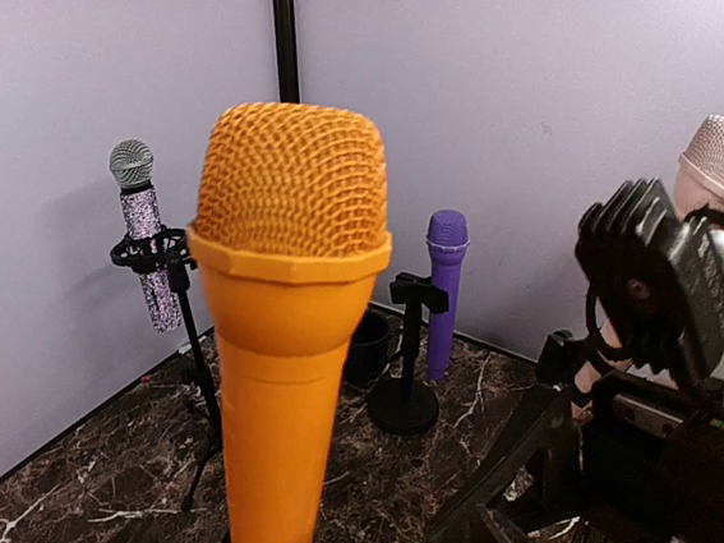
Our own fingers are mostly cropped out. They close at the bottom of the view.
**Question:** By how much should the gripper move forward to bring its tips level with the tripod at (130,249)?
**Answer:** roughly 393 mm

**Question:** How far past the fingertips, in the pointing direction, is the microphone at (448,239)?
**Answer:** roughly 380 mm

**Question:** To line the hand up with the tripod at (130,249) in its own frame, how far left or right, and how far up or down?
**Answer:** 204 mm to the left, 43 mm down

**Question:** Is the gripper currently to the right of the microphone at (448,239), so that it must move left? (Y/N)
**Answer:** N

